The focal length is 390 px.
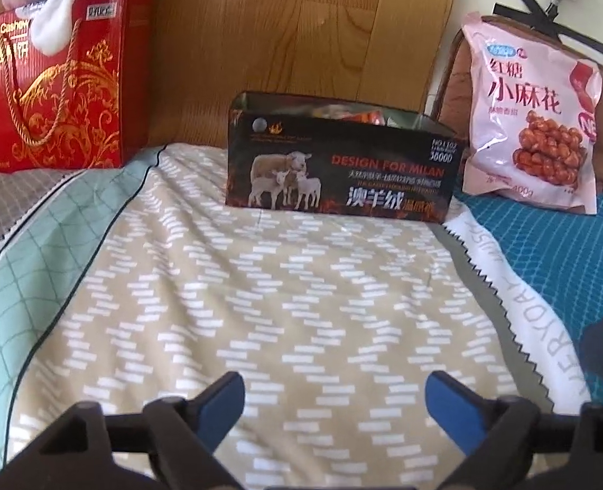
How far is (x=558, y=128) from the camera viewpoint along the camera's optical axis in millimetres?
379

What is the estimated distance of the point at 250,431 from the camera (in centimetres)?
15.7

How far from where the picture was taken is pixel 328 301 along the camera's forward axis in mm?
236

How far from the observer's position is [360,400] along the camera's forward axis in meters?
0.175

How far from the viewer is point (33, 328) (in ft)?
0.579

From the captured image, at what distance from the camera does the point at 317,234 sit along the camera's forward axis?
302 millimetres

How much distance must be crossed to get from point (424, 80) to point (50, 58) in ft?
1.462

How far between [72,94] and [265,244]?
28.0 cm

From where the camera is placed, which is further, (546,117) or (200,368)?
(546,117)

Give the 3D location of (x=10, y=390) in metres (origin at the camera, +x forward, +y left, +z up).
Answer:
(0.141, 0.143, -0.064)

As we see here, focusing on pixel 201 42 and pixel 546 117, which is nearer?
pixel 546 117

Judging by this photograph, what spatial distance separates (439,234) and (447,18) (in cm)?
28.6

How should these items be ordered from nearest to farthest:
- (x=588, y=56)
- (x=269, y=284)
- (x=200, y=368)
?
(x=200, y=368)
(x=269, y=284)
(x=588, y=56)

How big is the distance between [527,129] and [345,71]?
23.0 cm

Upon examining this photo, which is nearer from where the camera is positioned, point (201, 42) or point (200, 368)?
point (200, 368)

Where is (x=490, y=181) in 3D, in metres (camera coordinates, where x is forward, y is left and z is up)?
(0.412, -0.214, 0.077)

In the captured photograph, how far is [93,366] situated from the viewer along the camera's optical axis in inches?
6.82

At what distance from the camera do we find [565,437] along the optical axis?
0.069 m

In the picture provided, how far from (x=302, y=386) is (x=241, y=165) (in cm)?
18.9

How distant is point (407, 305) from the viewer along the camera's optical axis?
23.6 centimetres

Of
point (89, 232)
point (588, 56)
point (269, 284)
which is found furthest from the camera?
point (588, 56)

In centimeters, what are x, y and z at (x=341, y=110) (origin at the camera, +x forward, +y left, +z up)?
(40.4, -4.0, 14.5)

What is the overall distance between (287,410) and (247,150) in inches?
8.02
